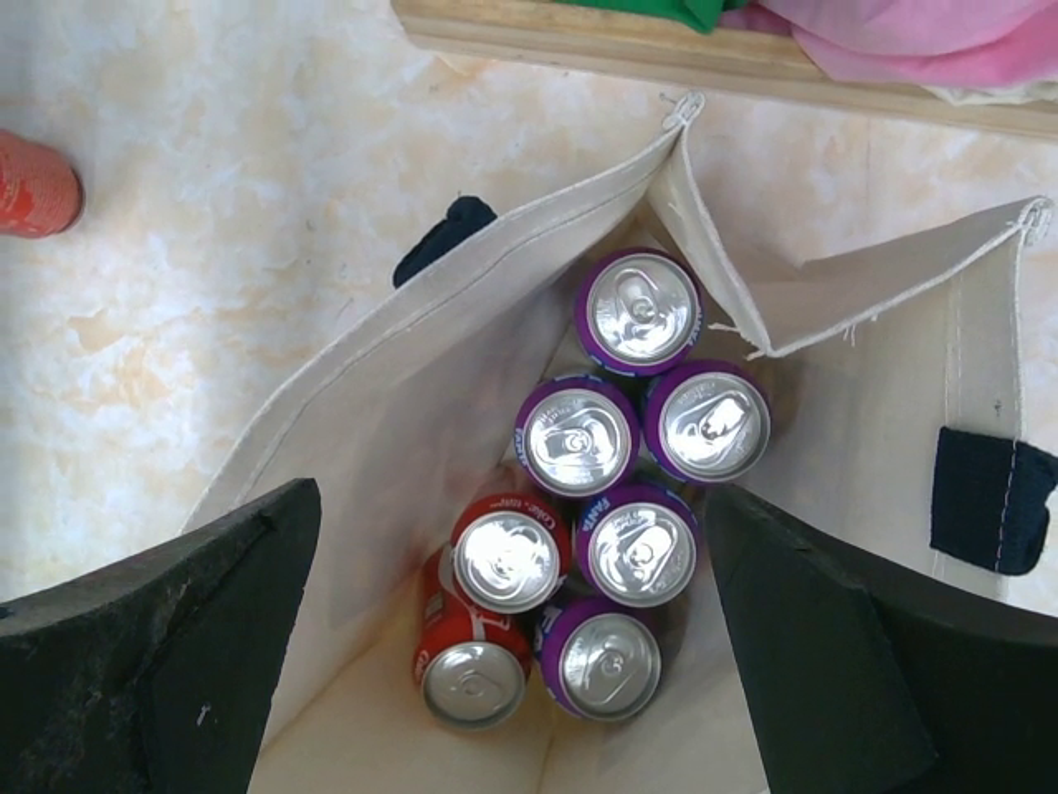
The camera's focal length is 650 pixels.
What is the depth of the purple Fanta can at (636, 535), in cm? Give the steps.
Real size ≈ 6.2 cm
Edges: (636, 483), (636, 606)
Size in pixels = 606 - 483 = 123 px
Distance from the camera = focal length × real size / size in pixels = 650 × 6.2 / 123 = 32.8 cm
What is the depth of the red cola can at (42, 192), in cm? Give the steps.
Real size ≈ 5.9 cm
Edges: (42, 144), (42, 237)
Size in pixels = 237 - 144 = 93 px
Distance from the camera = focal length × real size / size in pixels = 650 × 5.9 / 93 = 41.2 cm
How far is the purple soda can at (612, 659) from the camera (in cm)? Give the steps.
Real size ≈ 6.4 cm
Edges: (538, 659), (660, 659)
Size in pixels = 660 - 538 = 122 px
Distance from the camera = focal length × real size / size in pixels = 650 × 6.4 / 122 = 34.1 cm
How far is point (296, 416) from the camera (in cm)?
22.2
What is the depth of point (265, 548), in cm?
11.8
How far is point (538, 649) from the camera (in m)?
0.352
